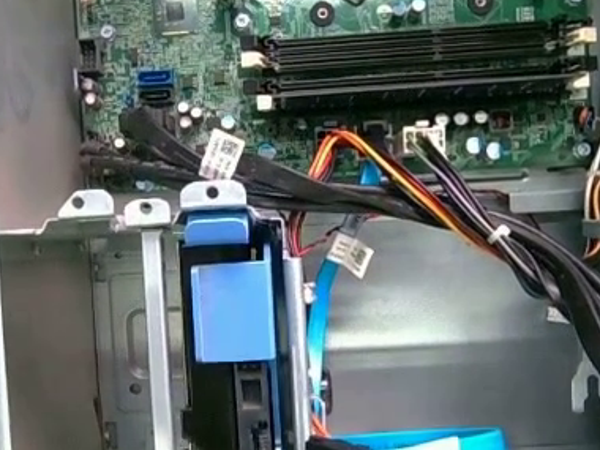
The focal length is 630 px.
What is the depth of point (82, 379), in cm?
29.1
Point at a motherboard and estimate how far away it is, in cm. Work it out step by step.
Position in the image: (280, 7)
Edge pixels: (78, 21), (588, 21)
Size in the image = 588 − 78 = 510 px
True size ≈ 23.9 cm
Depth = focal length × true size ÷ size in the image = 630 × 23.9 ÷ 510 = 29.5 cm
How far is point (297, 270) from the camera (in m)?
0.172
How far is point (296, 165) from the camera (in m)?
0.301
